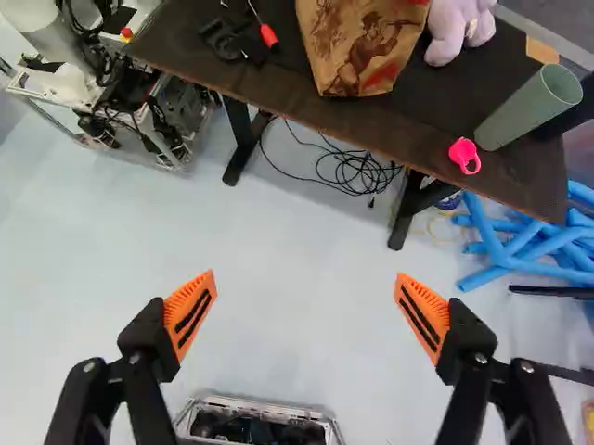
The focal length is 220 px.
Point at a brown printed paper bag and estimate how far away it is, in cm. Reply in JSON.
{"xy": [361, 44], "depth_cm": 40.1}
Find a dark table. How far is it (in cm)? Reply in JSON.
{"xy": [264, 91], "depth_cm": 50.8}
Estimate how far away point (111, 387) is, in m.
0.102
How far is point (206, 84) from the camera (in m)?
0.502
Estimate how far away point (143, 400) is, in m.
0.088
